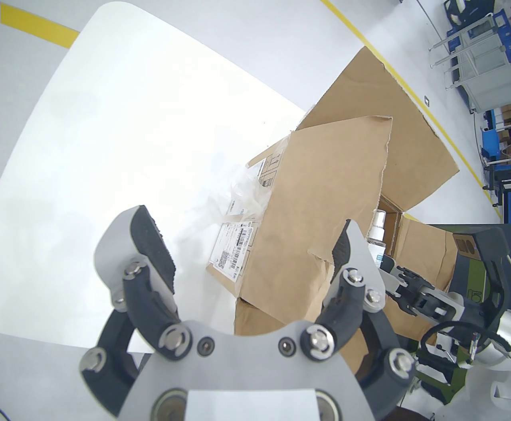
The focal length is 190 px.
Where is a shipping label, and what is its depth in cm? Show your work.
Position in the image: (235, 243)
Opposite edges: (222, 272), (239, 223)
Apparent size = √((239 − 222)² + (272 − 223)²) = 52 px
Actual size ≈ 8.1 cm
Distance = focal length × actual size / apparent size = 190 × 8.1 / 52 = 29.6 cm
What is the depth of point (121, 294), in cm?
7.9
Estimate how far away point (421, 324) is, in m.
0.338
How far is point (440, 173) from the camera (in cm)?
31.2
